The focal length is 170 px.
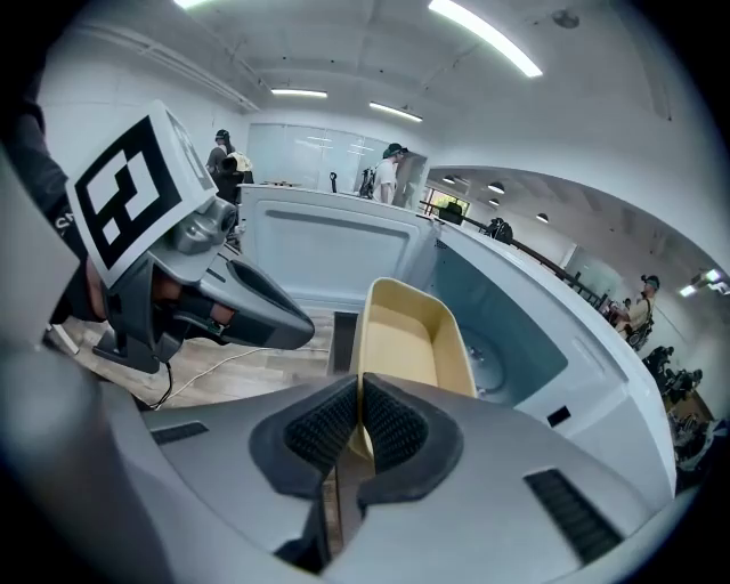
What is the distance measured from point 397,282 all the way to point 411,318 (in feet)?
0.167

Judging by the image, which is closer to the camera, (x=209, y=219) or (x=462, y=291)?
(x=209, y=219)

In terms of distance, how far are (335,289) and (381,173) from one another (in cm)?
196.5

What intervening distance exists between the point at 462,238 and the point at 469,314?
27.3 cm

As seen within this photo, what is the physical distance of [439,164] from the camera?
3.849m

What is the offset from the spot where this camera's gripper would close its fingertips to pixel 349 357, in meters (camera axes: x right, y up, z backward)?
(-0.018, -0.078, -0.207)

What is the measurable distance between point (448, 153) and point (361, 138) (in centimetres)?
235.1

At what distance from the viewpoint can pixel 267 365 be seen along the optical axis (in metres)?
0.936

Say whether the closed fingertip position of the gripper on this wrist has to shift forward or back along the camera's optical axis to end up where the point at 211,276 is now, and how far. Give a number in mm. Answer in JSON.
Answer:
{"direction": "back", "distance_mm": 26}

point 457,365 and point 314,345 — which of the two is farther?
point 314,345

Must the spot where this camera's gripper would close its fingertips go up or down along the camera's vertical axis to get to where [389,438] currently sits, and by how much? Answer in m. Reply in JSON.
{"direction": "down", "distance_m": 0.027}

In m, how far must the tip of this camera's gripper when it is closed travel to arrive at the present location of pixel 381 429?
0.041

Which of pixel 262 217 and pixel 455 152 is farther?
pixel 455 152

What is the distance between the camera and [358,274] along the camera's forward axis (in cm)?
35.0

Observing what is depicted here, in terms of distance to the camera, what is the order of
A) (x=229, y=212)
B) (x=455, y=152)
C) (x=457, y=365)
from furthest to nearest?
(x=455, y=152) > (x=457, y=365) > (x=229, y=212)

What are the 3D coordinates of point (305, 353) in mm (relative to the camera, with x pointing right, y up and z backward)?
(-388, -435, -1090)

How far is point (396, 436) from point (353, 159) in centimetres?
539.4

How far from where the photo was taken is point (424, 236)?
0.308 meters

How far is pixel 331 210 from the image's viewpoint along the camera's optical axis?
0.268m

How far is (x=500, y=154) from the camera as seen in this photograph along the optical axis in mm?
2170

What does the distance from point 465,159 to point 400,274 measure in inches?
178.02

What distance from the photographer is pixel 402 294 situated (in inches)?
7.22

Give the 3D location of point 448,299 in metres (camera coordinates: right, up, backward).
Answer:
(0.228, -0.029, -0.428)

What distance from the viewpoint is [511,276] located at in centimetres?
15.6

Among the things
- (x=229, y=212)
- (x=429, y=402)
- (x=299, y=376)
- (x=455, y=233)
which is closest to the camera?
(x=429, y=402)

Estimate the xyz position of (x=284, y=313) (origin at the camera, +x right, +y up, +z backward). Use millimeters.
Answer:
(-61, -19, -128)

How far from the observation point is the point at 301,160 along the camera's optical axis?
387.7 cm
